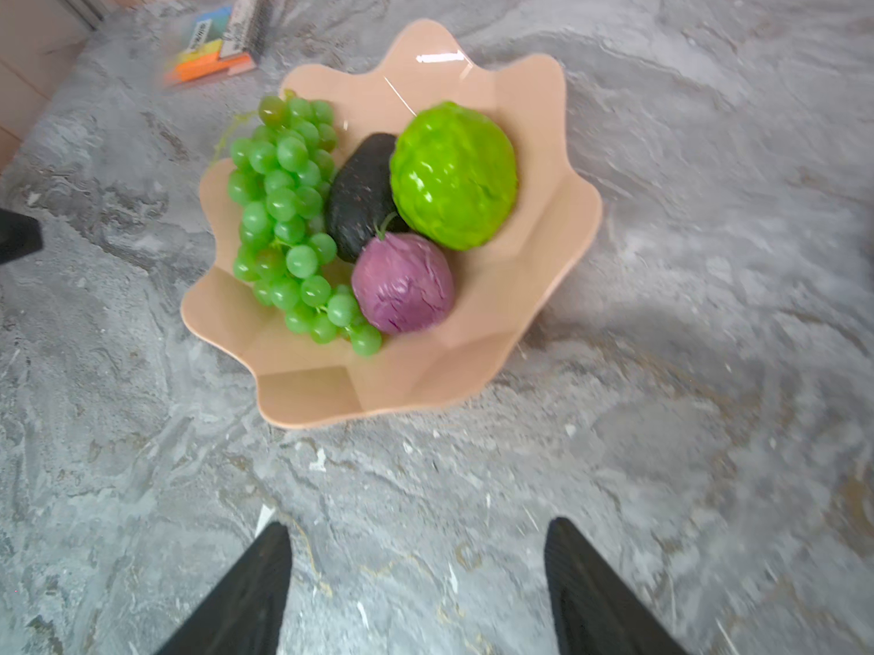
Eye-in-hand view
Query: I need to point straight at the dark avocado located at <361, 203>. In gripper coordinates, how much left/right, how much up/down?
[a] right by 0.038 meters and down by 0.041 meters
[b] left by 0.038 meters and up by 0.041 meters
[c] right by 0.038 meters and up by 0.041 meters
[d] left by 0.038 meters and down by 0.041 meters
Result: [b] left by 0.038 meters and up by 0.041 meters
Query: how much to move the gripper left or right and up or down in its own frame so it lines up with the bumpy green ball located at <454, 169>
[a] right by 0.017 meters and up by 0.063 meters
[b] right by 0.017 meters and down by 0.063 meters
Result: [a] right by 0.017 meters and up by 0.063 meters
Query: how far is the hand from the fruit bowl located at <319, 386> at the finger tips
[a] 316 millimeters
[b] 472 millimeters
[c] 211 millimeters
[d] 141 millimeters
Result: [d] 141 millimeters
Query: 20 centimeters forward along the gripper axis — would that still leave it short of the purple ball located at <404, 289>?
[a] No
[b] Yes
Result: [a] No
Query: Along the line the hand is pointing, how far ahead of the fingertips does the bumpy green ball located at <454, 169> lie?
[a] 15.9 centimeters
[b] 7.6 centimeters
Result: [a] 15.9 centimeters
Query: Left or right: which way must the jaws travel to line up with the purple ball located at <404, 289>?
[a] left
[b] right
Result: [a] left
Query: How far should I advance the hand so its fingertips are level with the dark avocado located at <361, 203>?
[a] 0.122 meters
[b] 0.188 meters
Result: [b] 0.188 meters
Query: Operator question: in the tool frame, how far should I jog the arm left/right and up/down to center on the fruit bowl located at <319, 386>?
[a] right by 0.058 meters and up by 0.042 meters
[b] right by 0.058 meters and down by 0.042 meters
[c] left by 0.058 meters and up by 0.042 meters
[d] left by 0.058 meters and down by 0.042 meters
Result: [d] left by 0.058 meters and down by 0.042 meters
